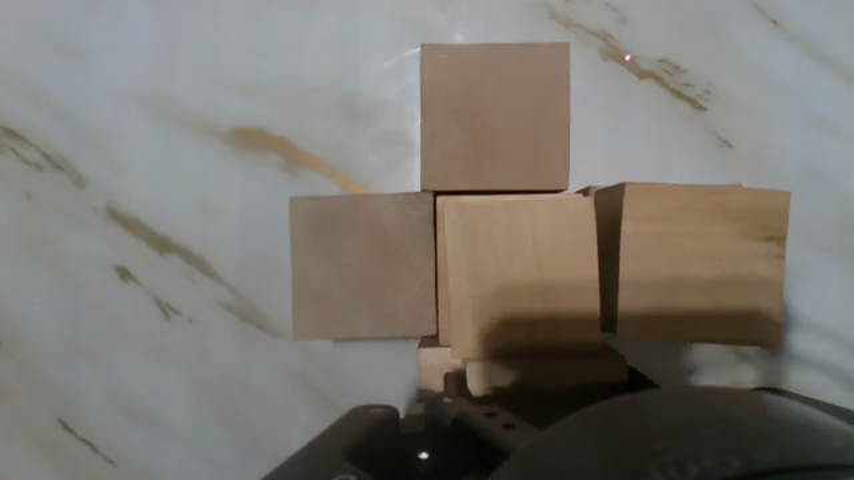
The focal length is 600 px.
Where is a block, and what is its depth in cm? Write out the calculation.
Pixel: (494, 84)
Edge pixels: (422, 117), (569, 117)
Size in pixels = 569 - 422 = 147 px
Physical size ≈ 5.8 cm
Distance from the camera = focal length * physical size / size in pixels = 600 * 5.8 / 147 = 23.7 cm
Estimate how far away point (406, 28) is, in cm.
29.9
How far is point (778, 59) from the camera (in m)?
0.293
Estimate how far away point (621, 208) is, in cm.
19.1
